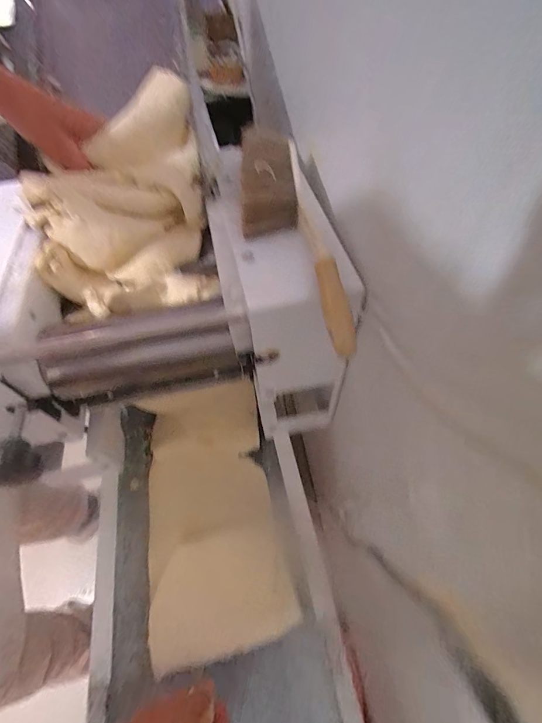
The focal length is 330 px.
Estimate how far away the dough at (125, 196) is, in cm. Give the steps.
Edges: (155, 67), (197, 302)
Real size ≈ 33.0 cm
Size in pixels = sqrt((197 - 155)^2 + (302 - 67)^2) = 239 px
Distance from the camera = focal length * real size / size in pixels = 330 * 33.0 / 239 = 45.6 cm
